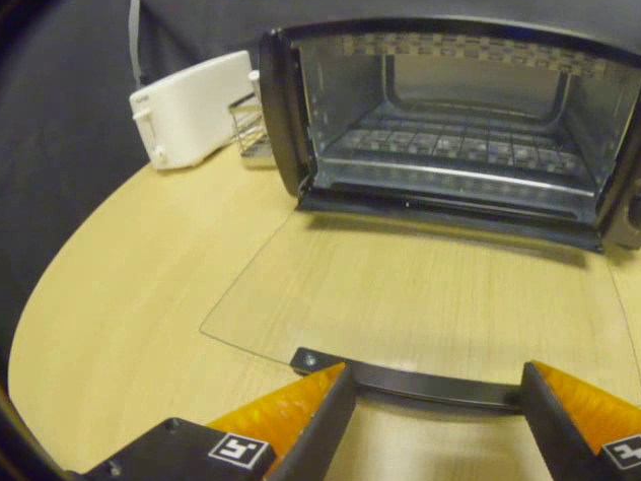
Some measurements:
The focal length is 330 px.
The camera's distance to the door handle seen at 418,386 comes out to 148 mm.
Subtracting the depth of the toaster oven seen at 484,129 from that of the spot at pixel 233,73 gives 168 mm.
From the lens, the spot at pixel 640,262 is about 186 mm away.
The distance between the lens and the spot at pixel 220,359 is 215 mm.
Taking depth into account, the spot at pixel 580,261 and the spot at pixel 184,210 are 441 mm apart.
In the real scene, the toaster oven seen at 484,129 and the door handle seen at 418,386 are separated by 313 mm, point to point.
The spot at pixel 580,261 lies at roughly 209 mm from the camera.
